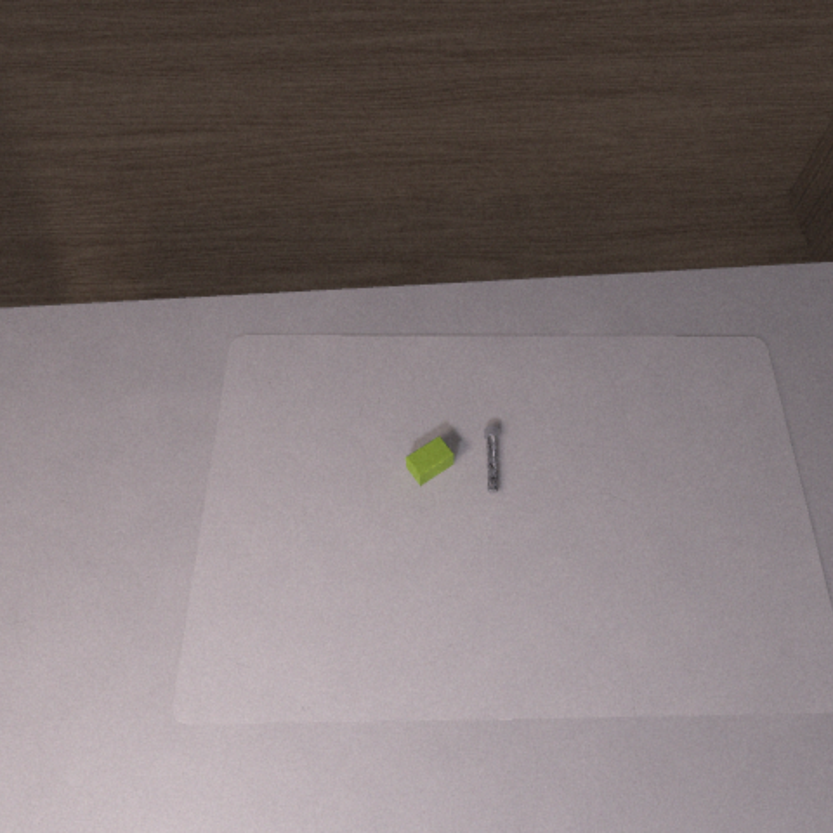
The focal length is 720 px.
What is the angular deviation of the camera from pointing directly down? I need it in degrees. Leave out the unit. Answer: 27
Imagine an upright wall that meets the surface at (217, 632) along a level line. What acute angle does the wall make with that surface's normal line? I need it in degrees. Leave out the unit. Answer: 0
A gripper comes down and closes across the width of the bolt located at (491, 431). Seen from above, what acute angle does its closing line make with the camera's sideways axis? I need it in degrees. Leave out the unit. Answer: 5
